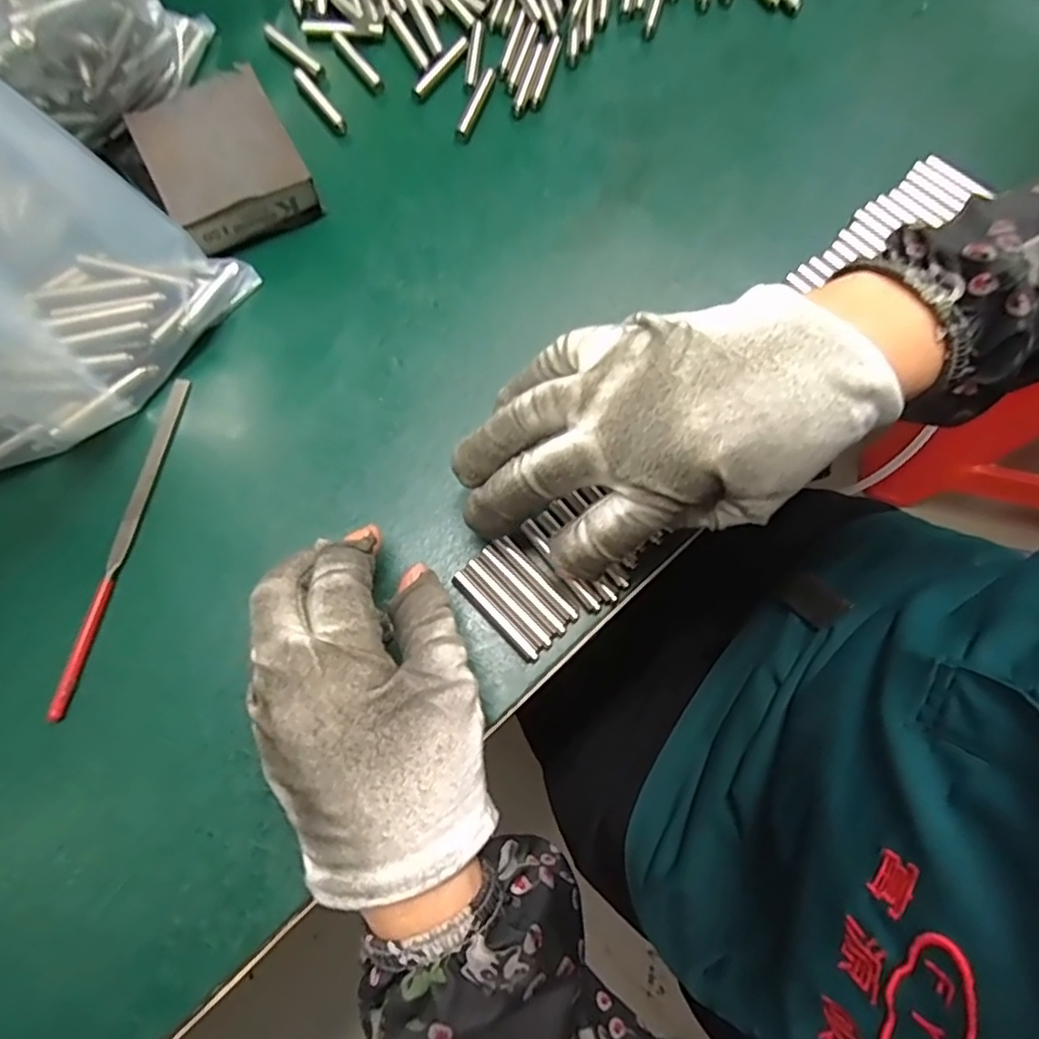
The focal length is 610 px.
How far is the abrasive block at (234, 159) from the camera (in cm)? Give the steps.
Edges: (198, 82), (268, 235)
True size ≈ 8.7 cm
Size in pixels = √((268 - 198)² + (235 - 82)²) = 168 px
Distance = focal length × true size / size in pixels = 610 × 8.7 / 168 = 31.6 cm
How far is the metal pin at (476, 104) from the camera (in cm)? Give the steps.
Edges: (494, 67), (459, 139)
True size ≈ 4.4 cm
Size in pixels = √((494 - 459)² + (139 - 67)²) = 80 px
Distance = focal length × true size / size in pixels = 610 × 4.4 / 80 = 33.5 cm
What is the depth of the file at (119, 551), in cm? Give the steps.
Edges: (186, 379), (52, 724)
True size ≈ 16.5 cm
Size in pixels = √((186 - 52)² + (724 - 379)²) = 370 px
Distance = focal length × true size / size in pixels = 610 × 16.5 / 370 = 27.2 cm
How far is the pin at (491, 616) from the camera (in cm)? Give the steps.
Edges: (454, 575), (536, 660)
True size ≈ 5.0 cm
Size in pixels = √((536 - 454)² + (660 - 575)²) = 118 px
Distance = focal length × true size / size in pixels = 610 × 5.0 / 118 = 25.8 cm
